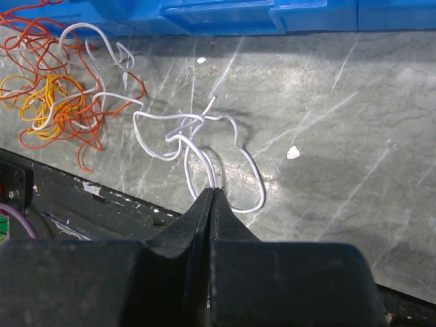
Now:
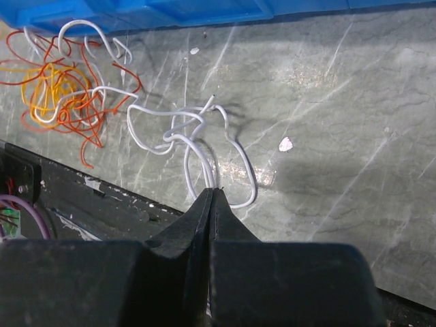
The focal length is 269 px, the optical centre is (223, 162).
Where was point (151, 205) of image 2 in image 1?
[156, 210]
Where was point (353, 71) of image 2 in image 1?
[358, 86]
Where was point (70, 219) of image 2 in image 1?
[67, 224]
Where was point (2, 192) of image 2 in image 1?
out of view
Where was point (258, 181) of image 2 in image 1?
[266, 187]
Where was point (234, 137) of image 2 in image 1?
[242, 145]
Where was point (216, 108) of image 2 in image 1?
[224, 117]
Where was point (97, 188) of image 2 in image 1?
[97, 193]
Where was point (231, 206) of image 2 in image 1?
[239, 211]
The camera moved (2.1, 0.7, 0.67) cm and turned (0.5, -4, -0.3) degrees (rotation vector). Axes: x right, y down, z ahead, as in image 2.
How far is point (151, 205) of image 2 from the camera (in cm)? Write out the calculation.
In image 1: (156, 210)
Lens distortion: small
Without the rotation = (156, 210) rotated by (-0.5, 4, 0.3) degrees = (175, 211)
Parallax in x = 175 - 151 = 24 px
Pixels from centre = 175 - 223 = -48 px
Depth = (focal length · move right - pixels from centre · move ahead) / parallax = (269 · 2.1 - (-48) · 0.67) / 24 = (564.9 - (-32.16)) / 24 = 597.06 / 24 = 24.9 cm
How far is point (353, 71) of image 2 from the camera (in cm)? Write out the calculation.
In image 1: (358, 86)
Lens distortion: small
Without the rotation = (358, 86) rotated by (-0.5, 4, 0.3) degrees = (382, 86)
Parallax in x = 382 - 353 = 29 px
Pixels from centre = 382 - 223 = 159 px
Depth = (focal length · move right - pixels from centre · move ahead) / parallax = (269 · 2.1 - 159 · 0.67) / 29 = (564.9 - 106.53) / 29 = 458.37 / 29 = 15.8 cm
